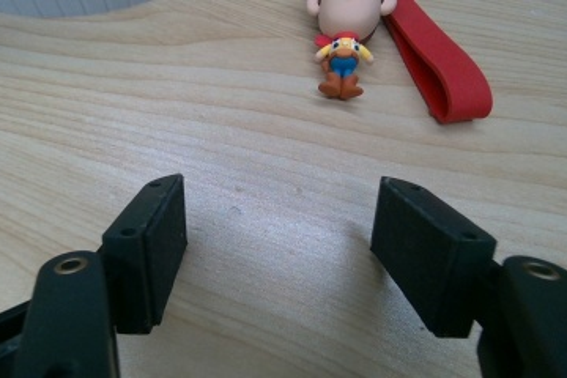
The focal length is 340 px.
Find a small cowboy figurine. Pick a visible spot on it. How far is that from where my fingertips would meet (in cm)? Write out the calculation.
Where the fingertips would meet: at (278, 215), depth ≈ 11.2 cm
Small cowboy figurine: at (339, 55), depth ≈ 13.0 cm
Ahead = object depth - fingertip depth = 13.0 - 11.2 = 1.8 cm
Right of the fingertips ≈ 2.5 cm
Down from the fingertips ≈ -6.0 cm
Straight-line distance = sqrt(ahead^2 + right^2 + down^2) = sqrt(1.8^2 + 2.5^2 + (-6.0)^2) = 6.7 cm
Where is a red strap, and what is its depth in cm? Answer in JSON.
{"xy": [448, 76], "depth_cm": 12.3}
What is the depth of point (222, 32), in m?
0.15
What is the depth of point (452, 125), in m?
0.13
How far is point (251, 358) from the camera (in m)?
0.09
